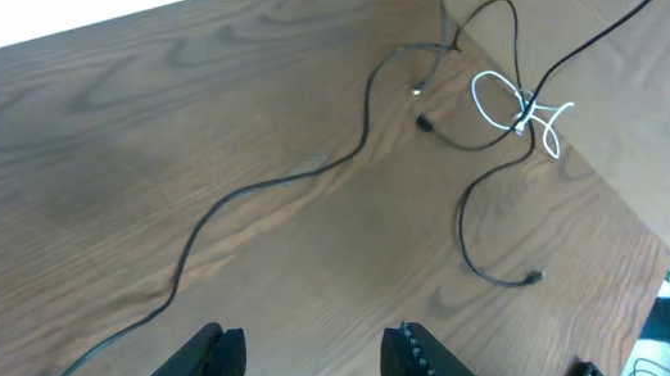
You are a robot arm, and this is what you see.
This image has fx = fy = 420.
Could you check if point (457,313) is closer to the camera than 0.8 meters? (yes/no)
Yes.

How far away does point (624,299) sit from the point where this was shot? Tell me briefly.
The depth is 0.665 meters.

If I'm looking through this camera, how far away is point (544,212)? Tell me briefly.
Somewhere near 0.685 meters.

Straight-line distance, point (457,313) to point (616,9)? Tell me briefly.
~0.526 meters

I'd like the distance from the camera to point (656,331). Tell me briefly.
It's roughly 1.248 meters from the lens.

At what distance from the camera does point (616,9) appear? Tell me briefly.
Somewhere near 0.658 meters.

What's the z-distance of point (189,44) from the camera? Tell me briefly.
I'd estimate 0.561 meters.

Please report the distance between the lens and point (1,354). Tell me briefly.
About 0.336 meters from the camera.

